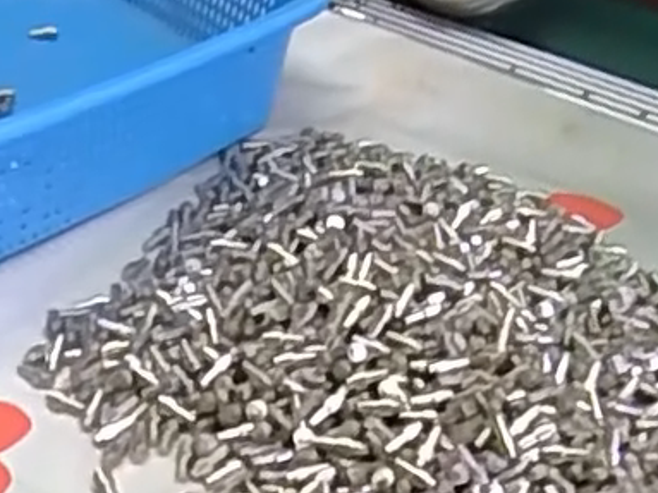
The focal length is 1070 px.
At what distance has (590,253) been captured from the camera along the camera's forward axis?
398mm

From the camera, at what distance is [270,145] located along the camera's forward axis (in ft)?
1.491

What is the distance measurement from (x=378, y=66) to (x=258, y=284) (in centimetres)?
18.5

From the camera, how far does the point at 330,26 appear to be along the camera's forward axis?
20.94 inches

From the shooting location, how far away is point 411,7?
575 mm

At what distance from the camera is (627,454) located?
31.3cm

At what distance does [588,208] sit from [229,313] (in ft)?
0.536

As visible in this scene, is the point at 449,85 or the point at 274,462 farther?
the point at 449,85

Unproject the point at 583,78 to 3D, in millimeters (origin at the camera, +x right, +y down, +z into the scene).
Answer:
(123, -82, 519)

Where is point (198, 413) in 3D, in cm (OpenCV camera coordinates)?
(-3.9, 5.0, 32.7)

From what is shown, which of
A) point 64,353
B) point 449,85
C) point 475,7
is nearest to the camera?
point 64,353

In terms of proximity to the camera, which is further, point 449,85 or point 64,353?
point 449,85

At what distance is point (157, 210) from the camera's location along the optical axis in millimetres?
416

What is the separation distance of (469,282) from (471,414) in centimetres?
5.6

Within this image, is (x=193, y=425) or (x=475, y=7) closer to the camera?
(x=193, y=425)

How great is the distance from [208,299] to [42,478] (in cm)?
7.9

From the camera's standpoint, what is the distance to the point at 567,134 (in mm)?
474

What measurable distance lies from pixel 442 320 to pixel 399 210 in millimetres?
63

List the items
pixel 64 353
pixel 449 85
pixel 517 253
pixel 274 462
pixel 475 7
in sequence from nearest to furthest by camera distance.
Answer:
pixel 274 462 < pixel 64 353 < pixel 517 253 < pixel 449 85 < pixel 475 7

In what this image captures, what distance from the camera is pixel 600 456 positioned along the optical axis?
0.309 metres

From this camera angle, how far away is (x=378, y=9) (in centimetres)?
57.0

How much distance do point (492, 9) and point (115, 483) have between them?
34.1cm

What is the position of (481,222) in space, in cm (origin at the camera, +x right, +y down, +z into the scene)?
(5.6, -0.9, 39.6)
